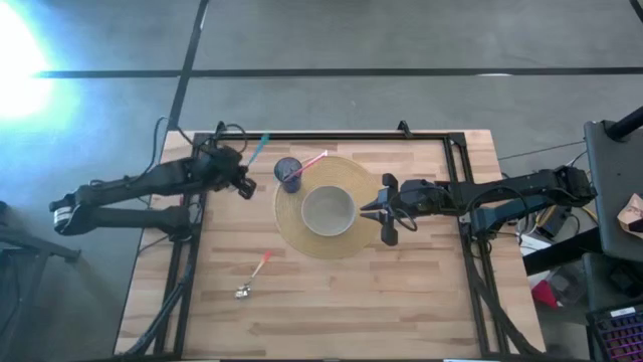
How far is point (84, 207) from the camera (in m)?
0.68
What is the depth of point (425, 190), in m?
0.71
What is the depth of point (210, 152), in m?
0.89
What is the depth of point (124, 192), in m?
0.70
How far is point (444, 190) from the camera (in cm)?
76.7
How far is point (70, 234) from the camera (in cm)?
72.3
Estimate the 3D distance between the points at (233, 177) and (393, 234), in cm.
45.0
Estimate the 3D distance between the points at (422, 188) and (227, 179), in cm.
49.6
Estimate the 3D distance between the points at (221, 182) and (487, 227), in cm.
73.3
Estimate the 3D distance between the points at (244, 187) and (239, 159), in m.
0.08
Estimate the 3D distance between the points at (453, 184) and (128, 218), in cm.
81.0
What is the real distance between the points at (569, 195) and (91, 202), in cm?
101.4
